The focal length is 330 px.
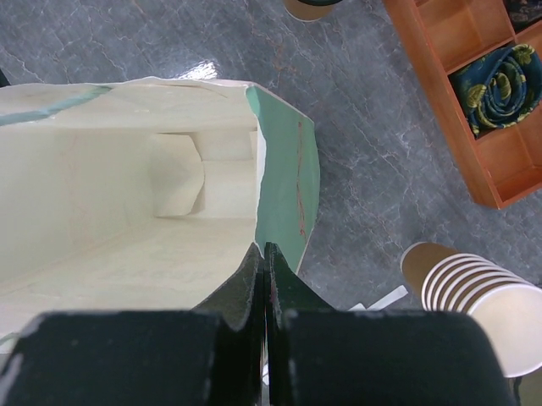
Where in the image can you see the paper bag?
[284,169]

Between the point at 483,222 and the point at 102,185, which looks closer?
the point at 102,185

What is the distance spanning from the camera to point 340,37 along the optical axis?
398 millimetres

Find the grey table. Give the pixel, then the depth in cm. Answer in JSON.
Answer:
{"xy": [356, 169], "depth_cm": 42.7}

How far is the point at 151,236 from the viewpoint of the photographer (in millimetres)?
335

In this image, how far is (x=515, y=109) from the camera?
0.364 m

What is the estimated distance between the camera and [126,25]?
38.8 cm

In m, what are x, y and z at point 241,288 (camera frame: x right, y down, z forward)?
(-0.008, 0.024, 0.092)

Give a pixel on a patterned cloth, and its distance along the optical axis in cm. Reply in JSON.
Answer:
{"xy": [495, 80], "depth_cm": 36.3}

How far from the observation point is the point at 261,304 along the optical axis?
82mm

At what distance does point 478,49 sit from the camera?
1.310ft

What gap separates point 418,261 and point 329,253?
0.364 feet

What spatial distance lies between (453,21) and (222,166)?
1.082 feet

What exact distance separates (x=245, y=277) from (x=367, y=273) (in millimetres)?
386

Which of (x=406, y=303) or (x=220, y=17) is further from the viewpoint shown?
(x=406, y=303)

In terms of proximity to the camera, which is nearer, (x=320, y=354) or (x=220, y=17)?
(x=320, y=354)

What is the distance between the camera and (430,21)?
39.4 cm

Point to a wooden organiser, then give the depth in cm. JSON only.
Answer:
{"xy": [441, 101], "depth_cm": 38.8}

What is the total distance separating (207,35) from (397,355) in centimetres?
43.0

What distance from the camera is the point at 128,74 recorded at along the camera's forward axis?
1.305ft

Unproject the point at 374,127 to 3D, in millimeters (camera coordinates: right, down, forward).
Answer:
(133, -97, 418)

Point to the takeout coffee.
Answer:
(308, 7)
